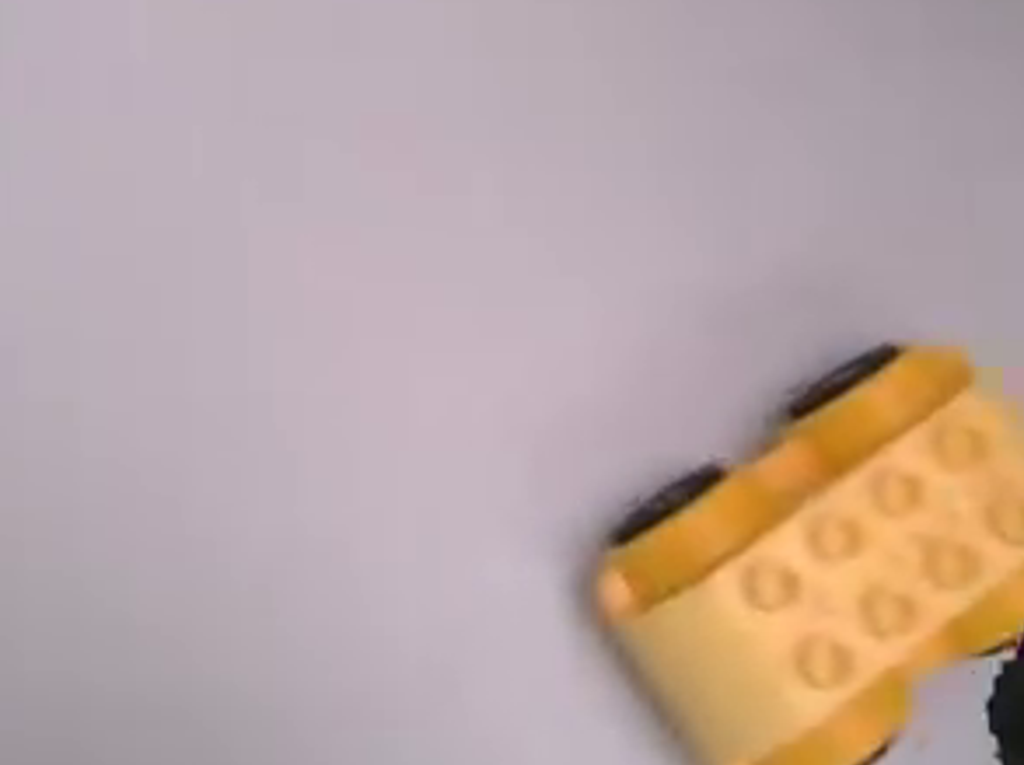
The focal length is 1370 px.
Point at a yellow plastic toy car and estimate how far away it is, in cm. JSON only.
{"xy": [788, 588], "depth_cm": 25.1}
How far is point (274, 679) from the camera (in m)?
0.280
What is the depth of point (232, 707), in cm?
27.8
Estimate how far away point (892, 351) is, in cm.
29.7
